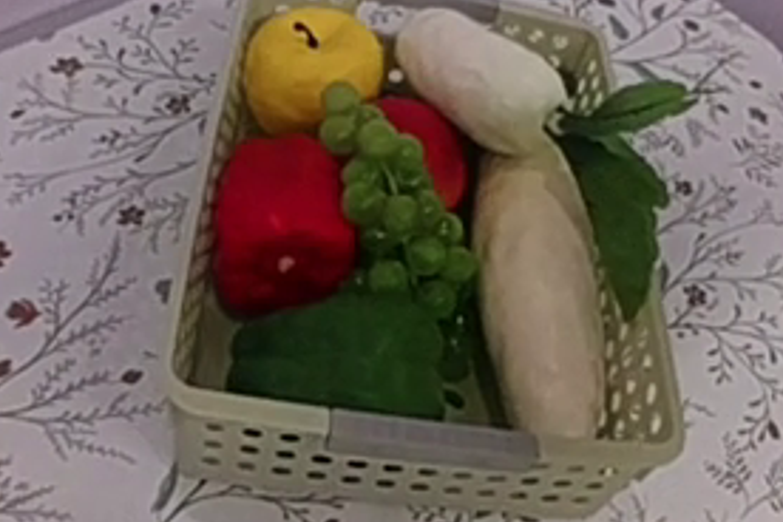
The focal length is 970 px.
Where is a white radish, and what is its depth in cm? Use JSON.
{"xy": [531, 225], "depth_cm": 45.8}
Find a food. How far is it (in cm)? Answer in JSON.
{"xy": [304, 49], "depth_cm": 48.8}
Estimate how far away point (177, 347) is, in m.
0.351
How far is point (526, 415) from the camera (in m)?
0.419
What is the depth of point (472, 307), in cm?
47.0
